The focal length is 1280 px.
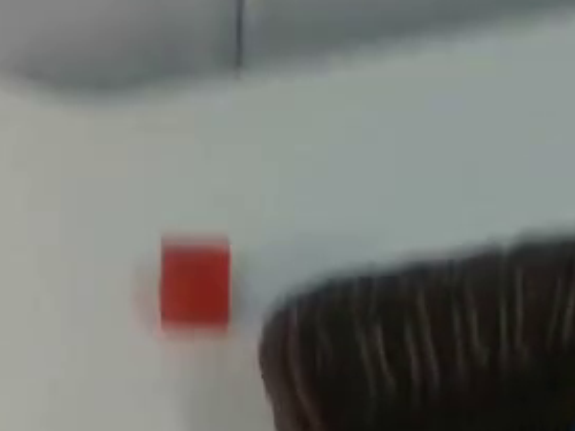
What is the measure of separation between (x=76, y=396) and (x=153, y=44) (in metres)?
0.224

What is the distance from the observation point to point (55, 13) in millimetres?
662

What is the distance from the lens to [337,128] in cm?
67.2

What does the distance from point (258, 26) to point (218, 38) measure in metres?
0.023

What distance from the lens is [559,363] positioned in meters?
0.552

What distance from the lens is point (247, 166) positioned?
649 millimetres

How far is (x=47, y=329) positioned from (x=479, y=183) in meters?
0.227

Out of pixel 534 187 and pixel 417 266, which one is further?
pixel 534 187

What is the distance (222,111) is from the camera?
0.674 meters

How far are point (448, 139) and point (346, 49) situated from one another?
10.8 cm

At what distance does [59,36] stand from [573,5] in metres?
0.321

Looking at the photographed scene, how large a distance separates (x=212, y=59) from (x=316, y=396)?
27.7cm

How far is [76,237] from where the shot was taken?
1.999 feet

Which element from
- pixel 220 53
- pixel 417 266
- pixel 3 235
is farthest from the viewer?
pixel 220 53

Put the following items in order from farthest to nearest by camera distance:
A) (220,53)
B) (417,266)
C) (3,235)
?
1. (220,53)
2. (3,235)
3. (417,266)

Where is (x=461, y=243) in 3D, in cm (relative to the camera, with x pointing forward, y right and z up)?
(62.2, 8.4, -1.3)

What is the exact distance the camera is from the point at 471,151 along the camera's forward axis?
0.667 m

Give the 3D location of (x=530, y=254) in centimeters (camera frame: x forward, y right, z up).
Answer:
(52.7, 10.1, -1.6)

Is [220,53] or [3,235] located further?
[220,53]

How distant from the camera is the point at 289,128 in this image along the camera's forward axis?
0.670 m

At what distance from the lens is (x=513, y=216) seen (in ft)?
2.090

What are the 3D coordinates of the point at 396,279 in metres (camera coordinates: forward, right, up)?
(0.512, 0.043, -0.025)
